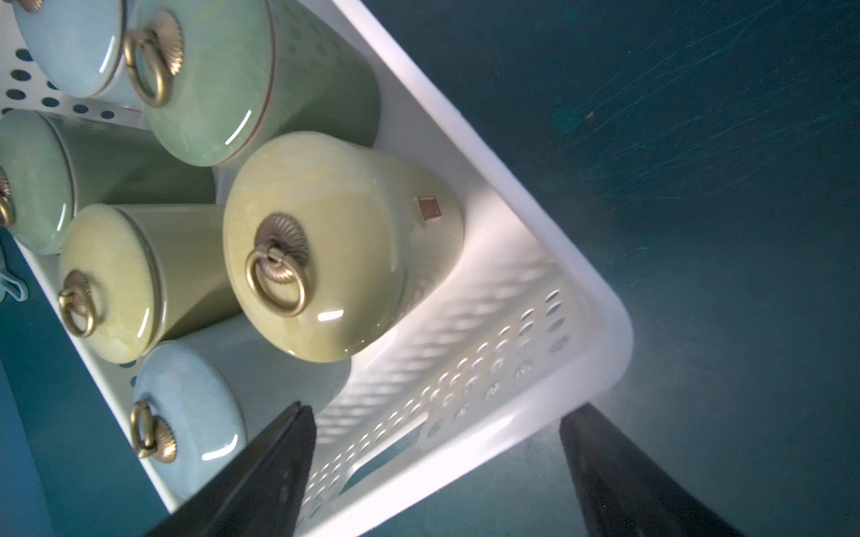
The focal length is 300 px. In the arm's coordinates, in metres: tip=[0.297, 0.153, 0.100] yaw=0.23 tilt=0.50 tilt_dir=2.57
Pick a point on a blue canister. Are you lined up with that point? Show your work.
Blue canister: at (216, 383)
Where the gripper would land: (484, 333)
Gap right in the image ≈ -0.109 m
Gap up in the image ≈ -0.010 m
Image right, in the arm's axes = (cos(yaw), sin(yaw)) = (cos(0.23), sin(0.23)) = (0.974, 0.228)
Image up, in the arm's axes = (-sin(yaw), cos(yaw)) = (-0.228, 0.974)
Move = gap right × image right + gap up × image up = -0.109 × (0.974, 0.228) + (-0.010) × (-0.228, 0.974) = (-0.104, -0.035) m
Goal = tip + move = (0.297, 0.153) + (-0.104, -0.035) = (0.193, 0.118) m
Length of the move = √((-0.104)² + (-0.035)²) = 0.110 m
Lined up (within 0.02 m)? 0.110 ≥ 0.02, so no
